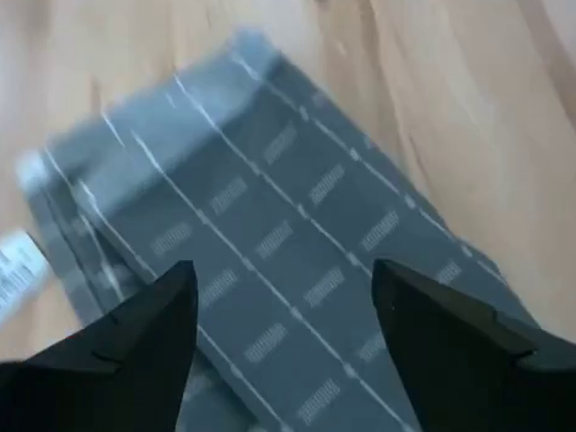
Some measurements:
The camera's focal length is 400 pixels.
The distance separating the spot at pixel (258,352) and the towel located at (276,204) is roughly 6 centimetres.
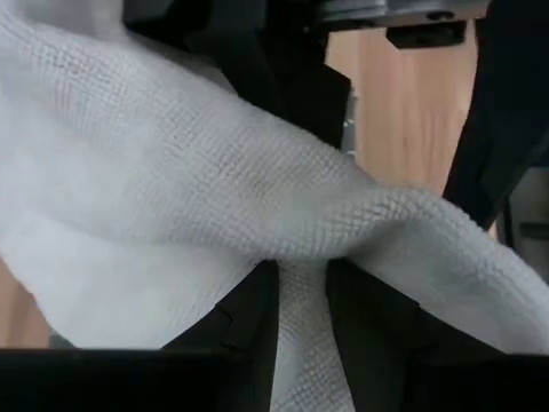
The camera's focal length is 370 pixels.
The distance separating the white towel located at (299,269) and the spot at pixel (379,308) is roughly 4 centimetres.
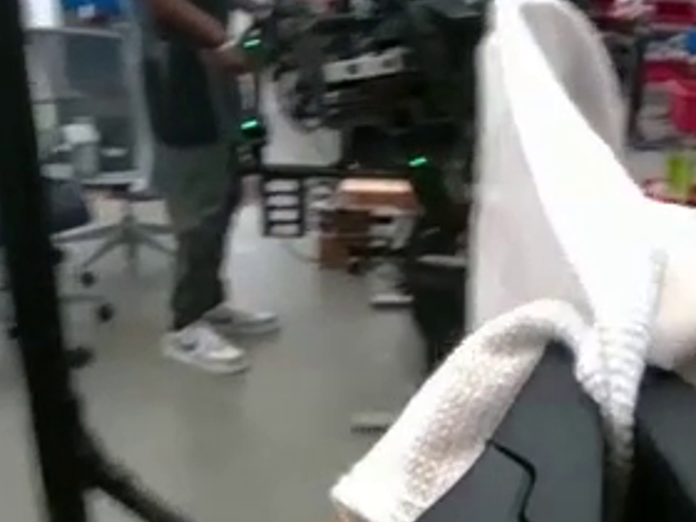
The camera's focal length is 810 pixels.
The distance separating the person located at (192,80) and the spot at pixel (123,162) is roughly 118 centimetres.
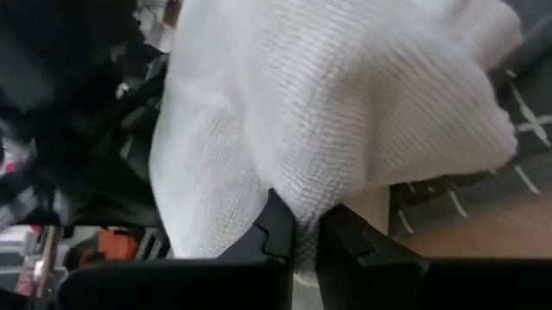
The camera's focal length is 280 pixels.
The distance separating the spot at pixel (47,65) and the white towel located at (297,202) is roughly 13 centimetres.
